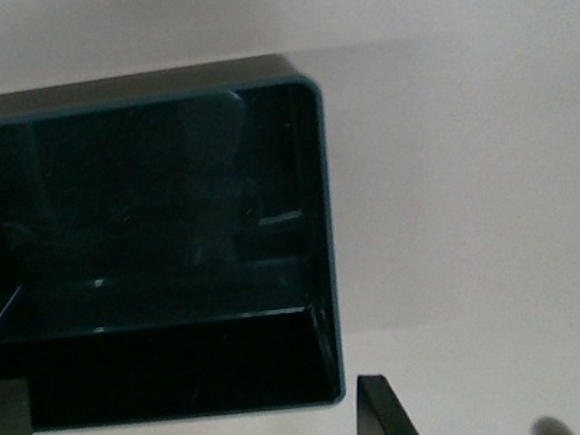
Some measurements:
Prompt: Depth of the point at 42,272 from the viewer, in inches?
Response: Roughly 17.3 in from the viewpoint.

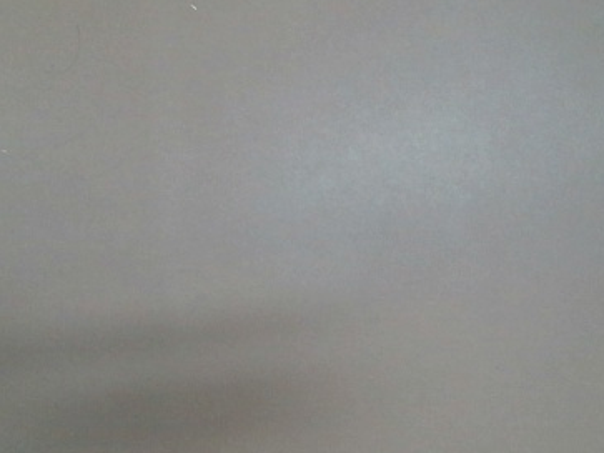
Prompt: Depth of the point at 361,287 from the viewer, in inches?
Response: Roughly 25.3 in from the viewpoint.

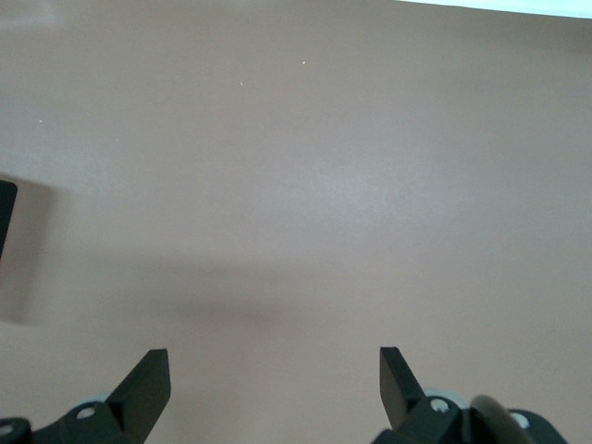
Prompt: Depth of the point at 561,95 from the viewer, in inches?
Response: Roughly 24.5 in from the viewpoint.

